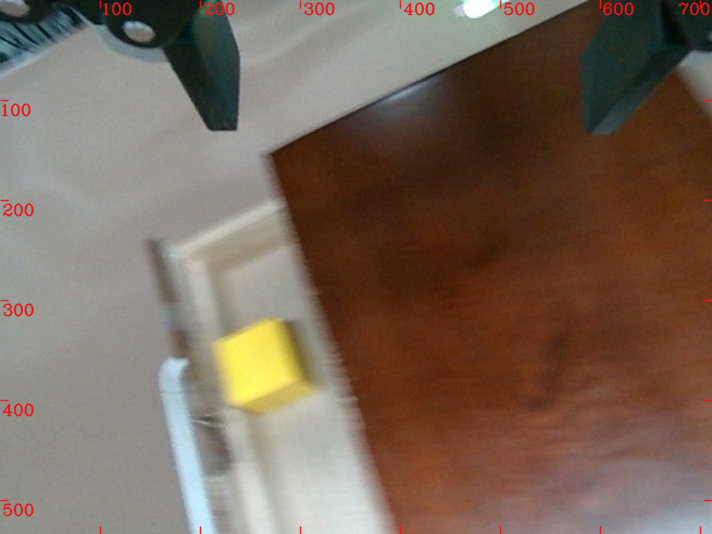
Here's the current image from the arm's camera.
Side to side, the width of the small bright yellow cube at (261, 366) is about 6.0 centimeters.
